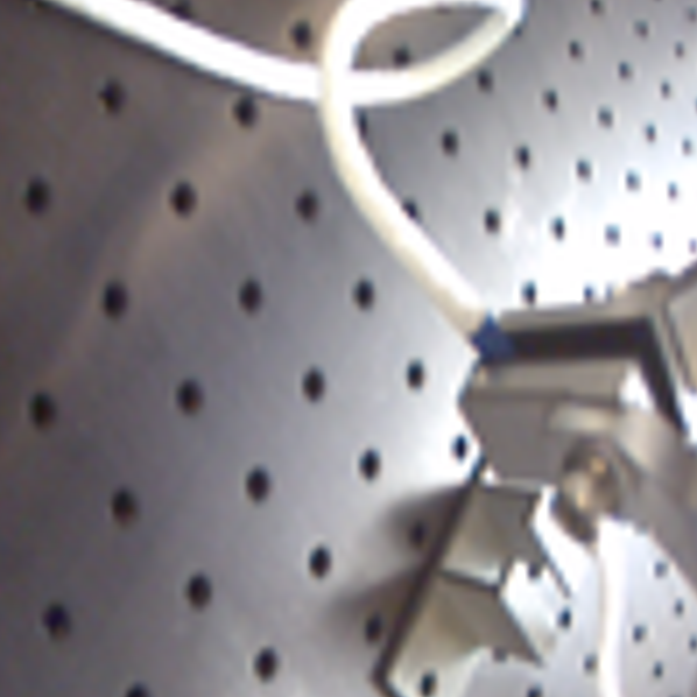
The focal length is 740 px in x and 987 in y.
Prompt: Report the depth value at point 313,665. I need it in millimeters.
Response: Around 184 millimeters.

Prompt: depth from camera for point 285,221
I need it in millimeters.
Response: It's about 181 millimeters away.

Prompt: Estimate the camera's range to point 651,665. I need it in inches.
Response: Roughly 11.2 inches from the viewpoint.

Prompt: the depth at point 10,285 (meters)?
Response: Maybe 0.141 meters.

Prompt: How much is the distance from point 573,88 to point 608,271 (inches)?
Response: The distance is about 2.1 inches.

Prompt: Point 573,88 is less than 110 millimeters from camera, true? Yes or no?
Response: No

